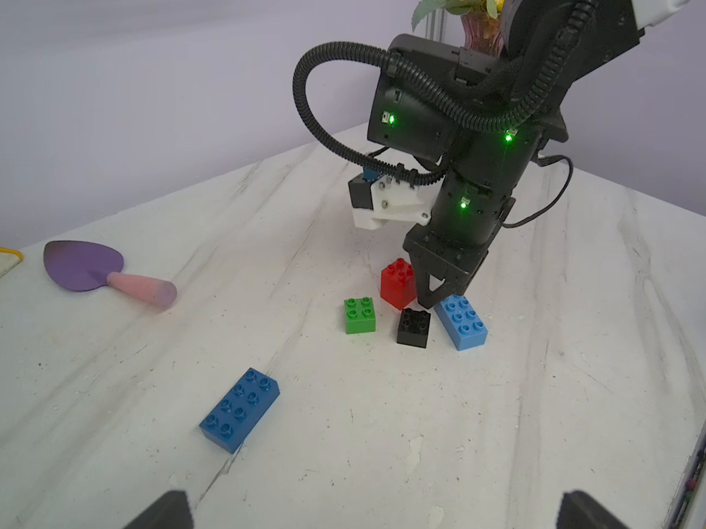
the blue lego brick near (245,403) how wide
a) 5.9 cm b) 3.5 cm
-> b
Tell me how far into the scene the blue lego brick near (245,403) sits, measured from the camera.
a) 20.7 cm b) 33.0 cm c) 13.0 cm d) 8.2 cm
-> b
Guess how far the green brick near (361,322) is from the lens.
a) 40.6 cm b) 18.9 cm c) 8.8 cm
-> a
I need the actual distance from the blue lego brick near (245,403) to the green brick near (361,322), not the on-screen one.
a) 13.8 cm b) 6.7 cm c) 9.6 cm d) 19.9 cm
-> a
